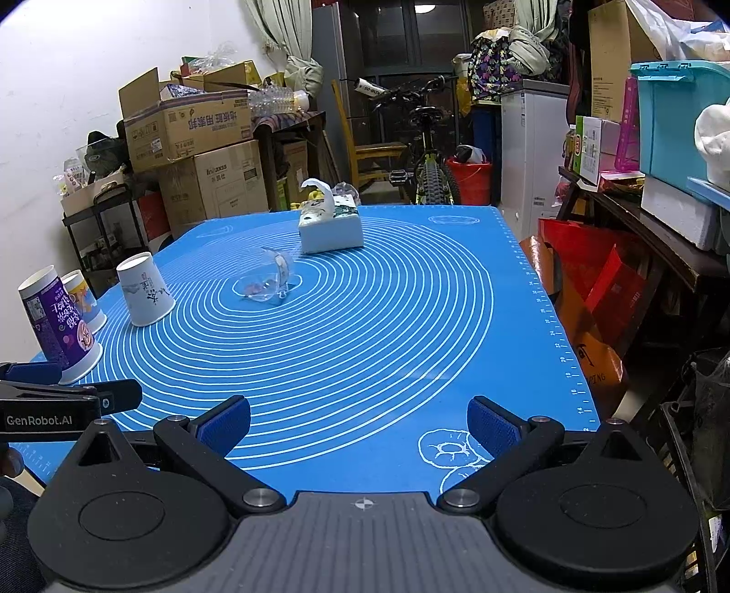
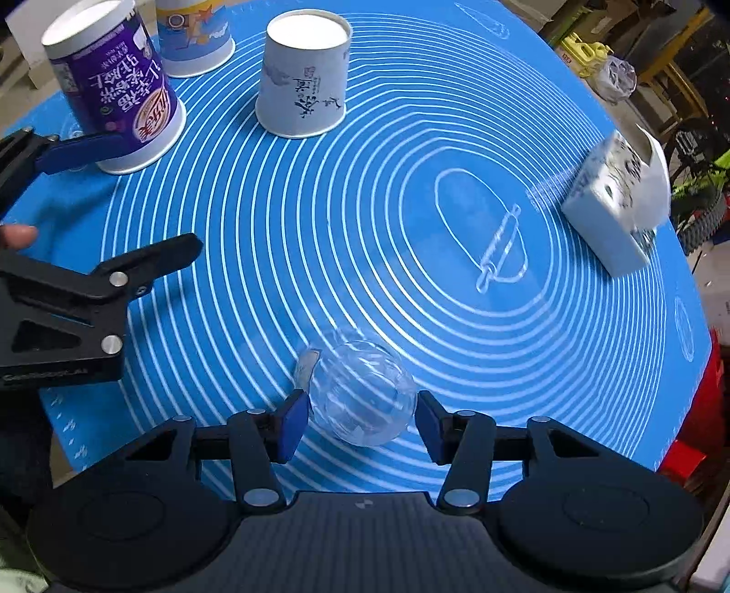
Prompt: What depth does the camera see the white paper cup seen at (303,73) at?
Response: about 15.8 cm

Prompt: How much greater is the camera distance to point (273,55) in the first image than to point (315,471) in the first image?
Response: about 147.0 cm

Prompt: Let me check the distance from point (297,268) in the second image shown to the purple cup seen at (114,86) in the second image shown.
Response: about 16.3 cm

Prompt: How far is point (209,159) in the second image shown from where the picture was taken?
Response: about 19.9 cm

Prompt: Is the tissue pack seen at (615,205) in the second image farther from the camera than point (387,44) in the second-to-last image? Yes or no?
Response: no

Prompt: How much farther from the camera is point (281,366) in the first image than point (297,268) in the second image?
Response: 8.7 cm

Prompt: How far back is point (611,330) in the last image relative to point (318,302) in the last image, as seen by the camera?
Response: about 5.2 cm

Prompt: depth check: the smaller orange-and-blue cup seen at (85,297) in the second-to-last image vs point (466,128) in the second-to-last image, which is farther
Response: point (466,128) in the second-to-last image

